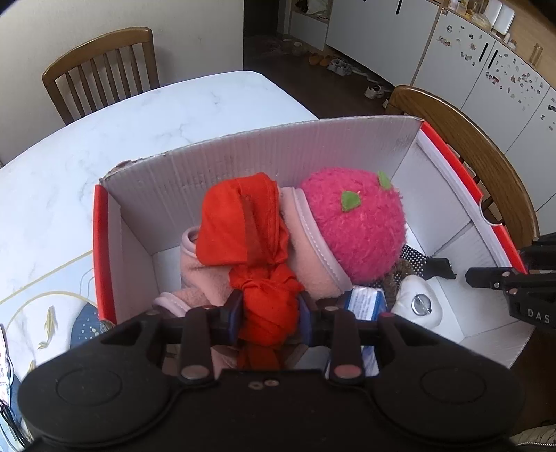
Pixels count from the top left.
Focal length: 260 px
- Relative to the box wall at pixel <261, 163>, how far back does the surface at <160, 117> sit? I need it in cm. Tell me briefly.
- 13.9 cm behind.
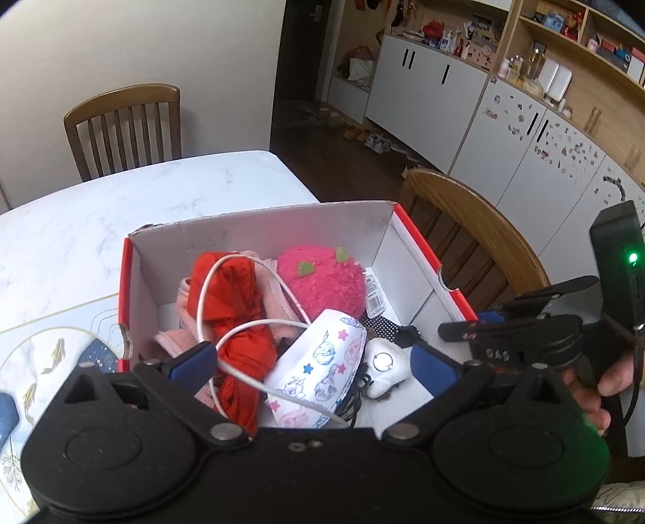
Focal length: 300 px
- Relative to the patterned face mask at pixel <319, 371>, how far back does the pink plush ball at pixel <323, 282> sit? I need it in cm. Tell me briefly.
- 3.6 cm behind.
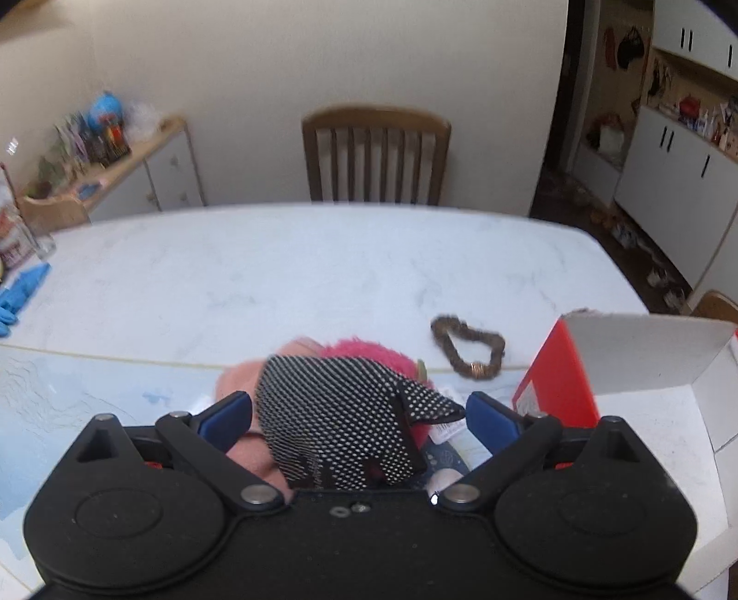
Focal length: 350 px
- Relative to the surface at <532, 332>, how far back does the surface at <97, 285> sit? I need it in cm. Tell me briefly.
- 5.7 cm behind.
